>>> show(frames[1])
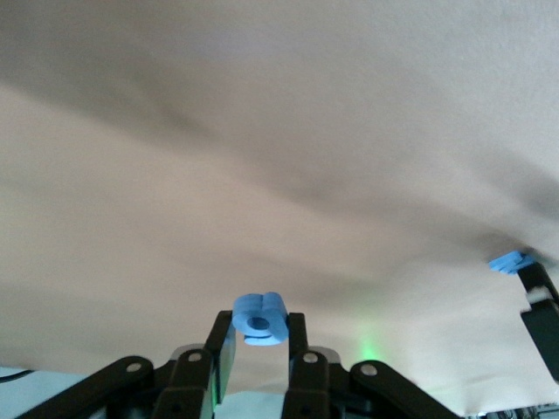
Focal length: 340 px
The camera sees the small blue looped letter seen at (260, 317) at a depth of 141 mm.
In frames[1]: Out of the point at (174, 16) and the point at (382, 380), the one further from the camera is the point at (174, 16).
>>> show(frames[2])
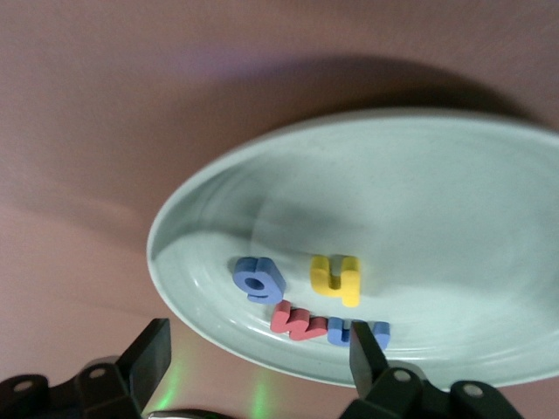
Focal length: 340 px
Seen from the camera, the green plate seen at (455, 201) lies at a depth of 124 mm.
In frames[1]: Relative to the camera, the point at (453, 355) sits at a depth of 645 mm.
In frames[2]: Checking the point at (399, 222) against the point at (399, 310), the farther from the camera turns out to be the point at (399, 310).
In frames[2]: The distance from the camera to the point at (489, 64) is 93 mm.
